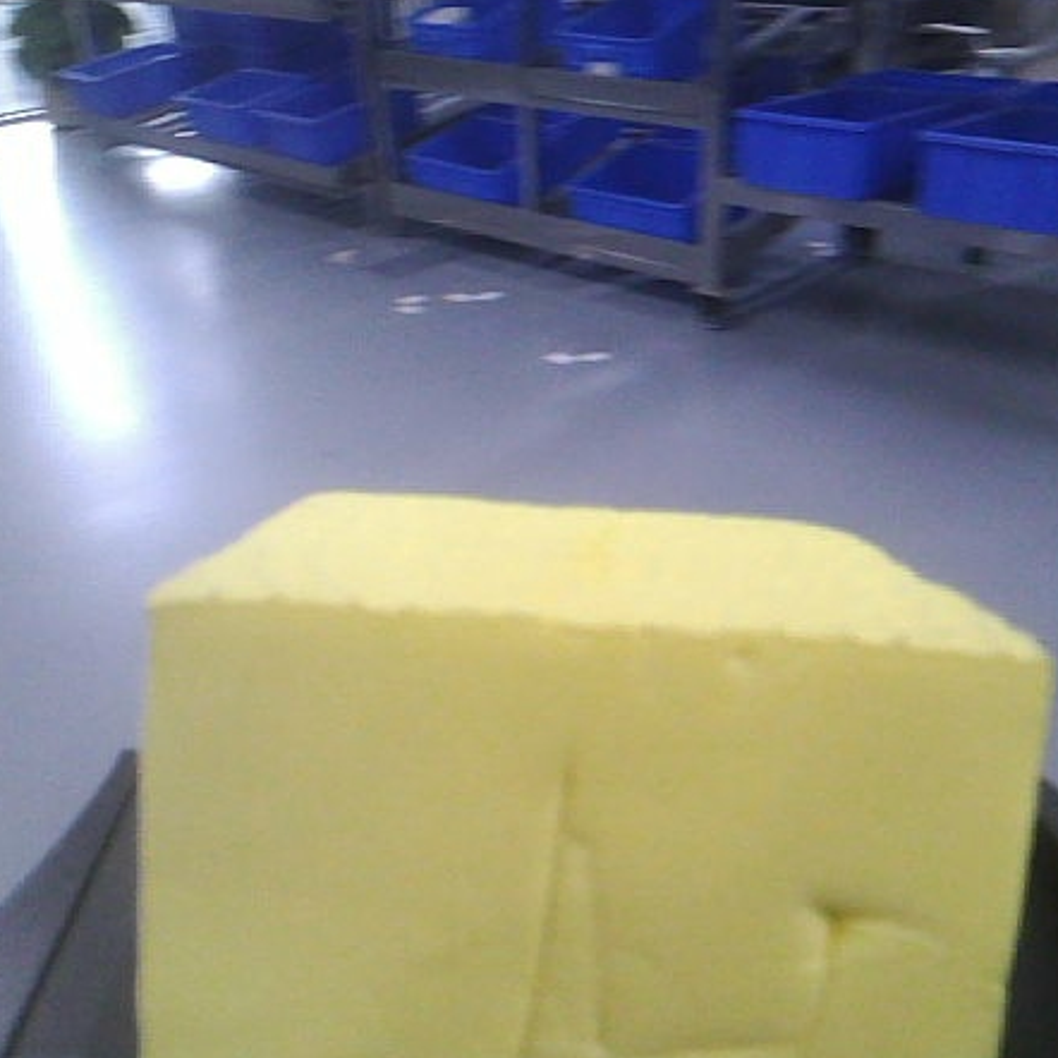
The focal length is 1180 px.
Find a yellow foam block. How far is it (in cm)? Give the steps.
Position in the image: (594, 781)
Edge pixels: (140, 805), (1035, 805)
Span in the image = 1035 - 140 = 895 px
Real span ≈ 6.0 cm
Depth = focal length * real span / span in the image = 1180 * 6.0 / 895 = 7.9 cm
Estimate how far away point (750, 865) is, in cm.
7.9
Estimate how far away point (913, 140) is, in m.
2.155
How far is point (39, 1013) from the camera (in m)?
0.080
